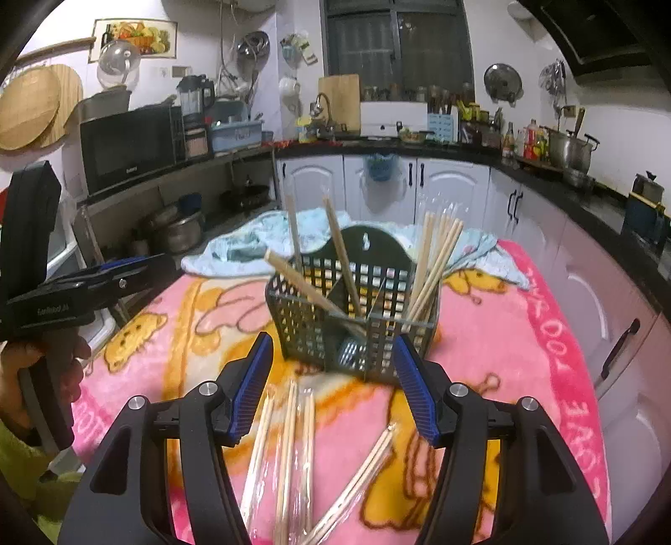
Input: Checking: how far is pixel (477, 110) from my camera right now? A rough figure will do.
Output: 50in
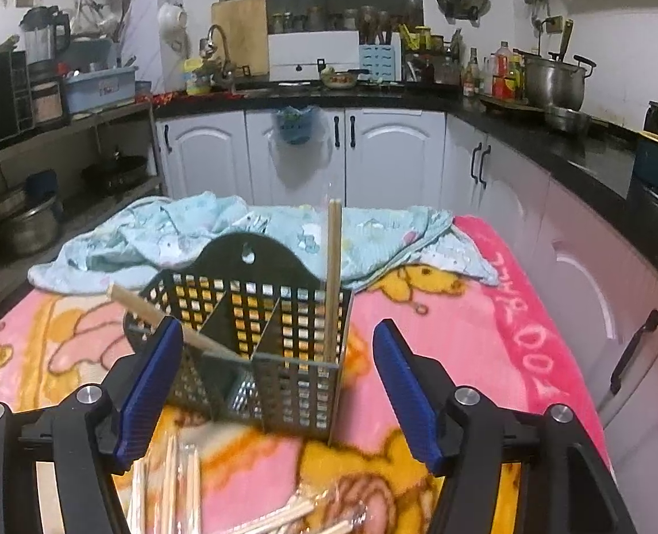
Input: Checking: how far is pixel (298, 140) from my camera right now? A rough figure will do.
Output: 51in
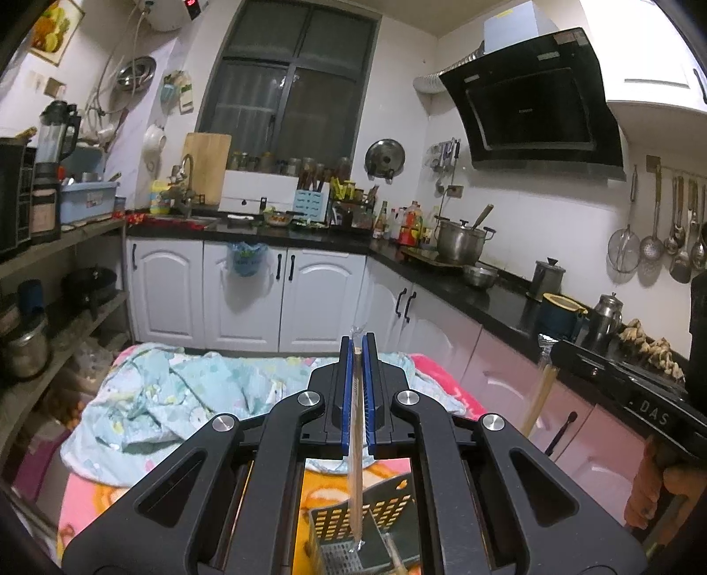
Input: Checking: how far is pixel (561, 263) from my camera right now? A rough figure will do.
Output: 36in
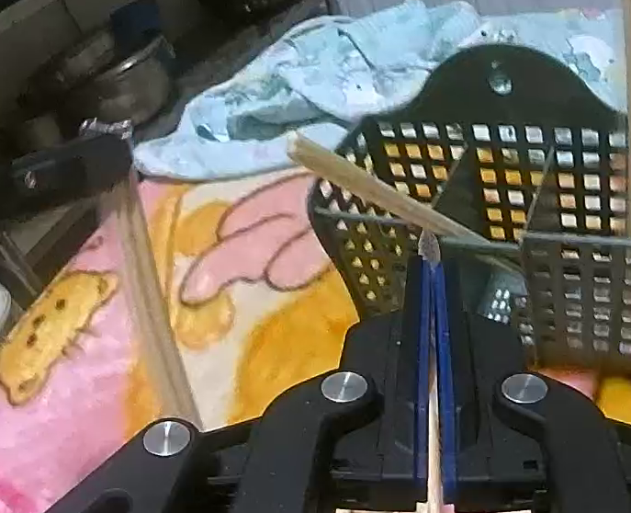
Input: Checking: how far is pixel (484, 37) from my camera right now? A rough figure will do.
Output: 20in
